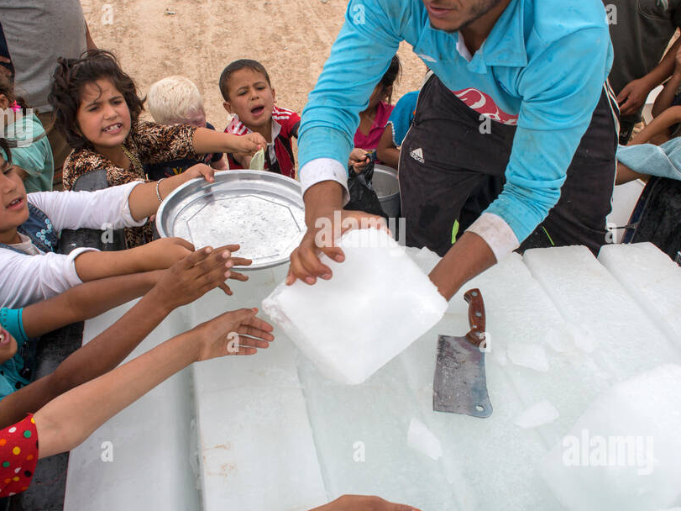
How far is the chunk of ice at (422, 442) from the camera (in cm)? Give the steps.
Opposite edges: (407, 429), (443, 453)
True span: about 10.0 cm
Span in the image = sqrt((443 - 407)^2 + (453 - 429)^2) = 43 px
Focal length: about 660 px
Distance from the camera = focal length * true span / span in the image = 660 * 10.0 / 43 = 153.5 cm
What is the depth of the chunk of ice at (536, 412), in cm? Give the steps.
Opposite edges: (516, 425), (556, 408)
True span: about 10.6 cm
Span in the image = sqrt((556 - 516)^2 + (425 - 408)^2) = 43 px
Distance from the camera = focal length * true span / span in the image = 660 * 10.6 / 43 = 162.7 cm
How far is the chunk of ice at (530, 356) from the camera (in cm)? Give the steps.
Opposite edges: (507, 351), (549, 362)
True span: about 11.4 cm
Span in the image = sqrt((549 - 507)^2 + (362 - 351)^2) = 43 px
Distance from the camera = focal length * true span / span in the image = 660 * 11.4 / 43 = 175.0 cm
